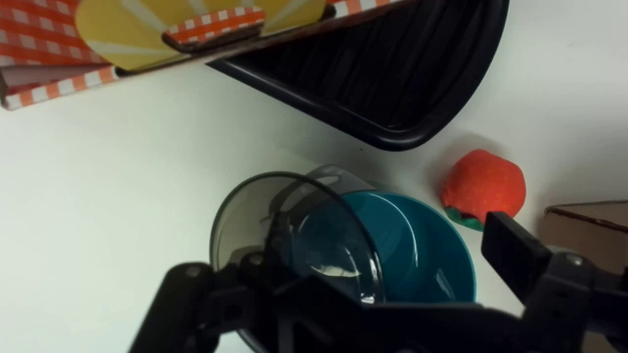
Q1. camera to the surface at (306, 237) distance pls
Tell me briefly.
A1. I'd estimate 18.1 centimeters.

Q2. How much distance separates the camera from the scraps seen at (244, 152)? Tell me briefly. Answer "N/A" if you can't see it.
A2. N/A

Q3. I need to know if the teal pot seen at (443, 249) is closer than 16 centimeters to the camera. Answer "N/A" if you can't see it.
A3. nope

